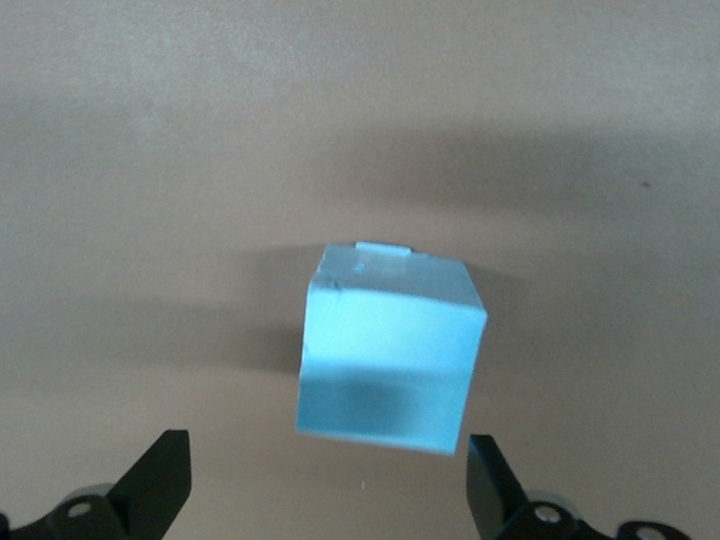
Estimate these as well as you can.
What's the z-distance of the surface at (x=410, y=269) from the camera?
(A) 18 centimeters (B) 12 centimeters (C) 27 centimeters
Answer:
(A)
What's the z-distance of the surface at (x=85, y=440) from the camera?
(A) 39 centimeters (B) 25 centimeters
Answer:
(B)
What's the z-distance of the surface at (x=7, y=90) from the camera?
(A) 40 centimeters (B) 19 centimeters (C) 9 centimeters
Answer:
(B)
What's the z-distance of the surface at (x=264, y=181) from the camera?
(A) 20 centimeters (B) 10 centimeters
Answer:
(A)
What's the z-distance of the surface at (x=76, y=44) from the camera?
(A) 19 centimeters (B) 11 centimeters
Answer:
(A)
